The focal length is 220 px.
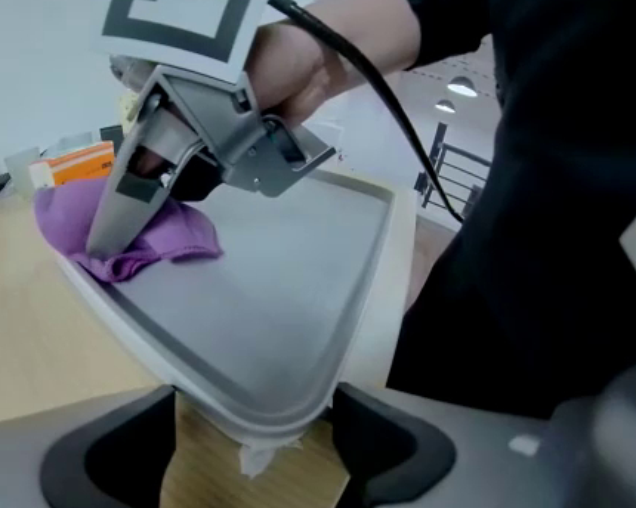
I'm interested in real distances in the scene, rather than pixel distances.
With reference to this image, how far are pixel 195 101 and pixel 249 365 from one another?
0.128 m

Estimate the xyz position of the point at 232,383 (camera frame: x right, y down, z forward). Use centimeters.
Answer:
(-3.8, 6.1, 8.9)

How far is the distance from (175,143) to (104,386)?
137 millimetres

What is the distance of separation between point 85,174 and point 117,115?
592 mm

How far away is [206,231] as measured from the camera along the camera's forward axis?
0.154 m

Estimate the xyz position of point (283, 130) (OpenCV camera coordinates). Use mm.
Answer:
(-19, -80, 135)

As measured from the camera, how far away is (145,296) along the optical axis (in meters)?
0.112

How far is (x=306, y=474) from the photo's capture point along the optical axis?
71mm

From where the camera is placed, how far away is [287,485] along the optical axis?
65mm

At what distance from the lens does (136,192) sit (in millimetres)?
94

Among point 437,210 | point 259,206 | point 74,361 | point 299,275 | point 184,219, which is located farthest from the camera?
point 437,210

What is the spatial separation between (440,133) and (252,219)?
377.7 cm

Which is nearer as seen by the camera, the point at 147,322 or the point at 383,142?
the point at 147,322

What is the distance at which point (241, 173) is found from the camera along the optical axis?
0.427 feet

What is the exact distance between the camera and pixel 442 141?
10.161ft

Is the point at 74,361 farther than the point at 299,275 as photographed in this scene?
No

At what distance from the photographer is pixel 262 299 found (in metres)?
0.140

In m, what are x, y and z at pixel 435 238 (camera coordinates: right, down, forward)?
(1.429, -0.203, 2.724)

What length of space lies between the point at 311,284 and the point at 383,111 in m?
3.680

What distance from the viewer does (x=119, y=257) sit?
0.360 feet

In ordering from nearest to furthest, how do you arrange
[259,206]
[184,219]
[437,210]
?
1. [184,219]
2. [259,206]
3. [437,210]

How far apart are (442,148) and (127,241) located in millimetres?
3905

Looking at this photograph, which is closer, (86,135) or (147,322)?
(147,322)
